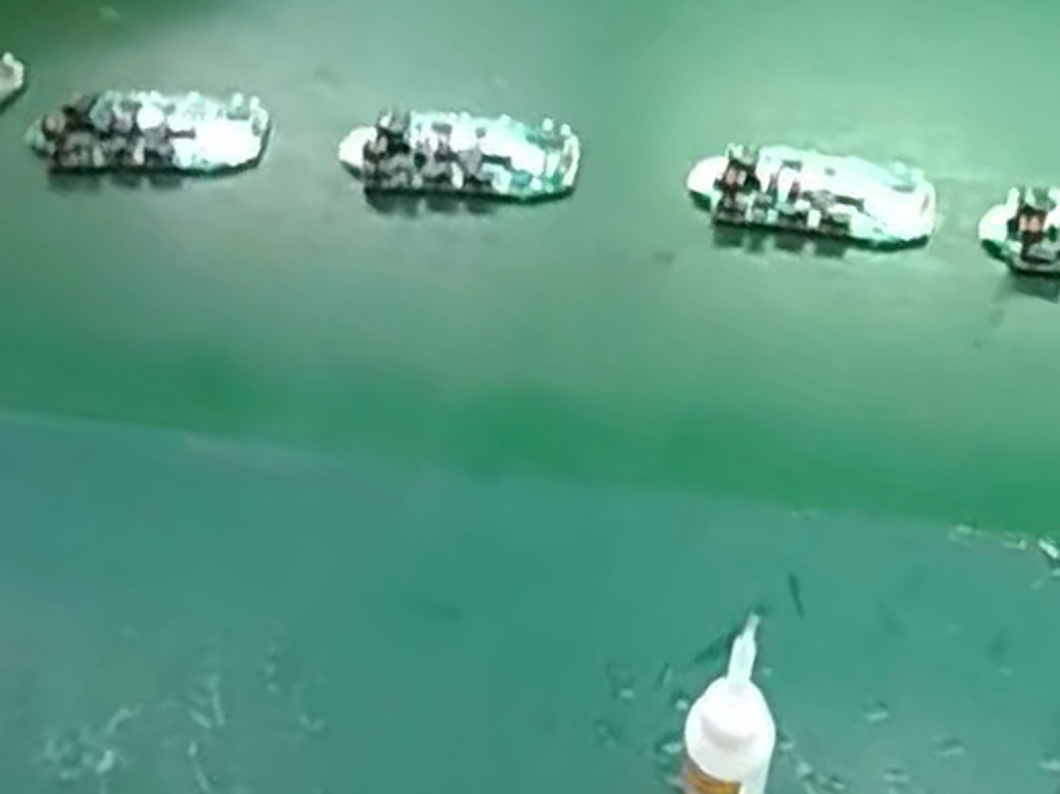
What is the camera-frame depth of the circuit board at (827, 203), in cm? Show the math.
Edge pixels: (687, 176), (936, 214)
Real span parallel to the image plane ≈ 10.6 cm
Span in pixels = √((936 − 687)² + (214 − 176)²) = 252 px
Focal length ≈ 1360 px
Distance from the camera = focal length × real span / span in pixels = 1360 × 10.6 / 252 = 57.2 cm
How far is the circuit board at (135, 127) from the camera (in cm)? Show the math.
Edge pixels: (30, 130), (270, 133)
Real span parallel to the image plane ≈ 10.4 cm
Span in pixels = √((270 − 30)² + (133 − 130)²) = 240 px
Distance from the camera = focal length × real span / span in pixels = 1360 × 10.4 / 240 = 58.9 cm
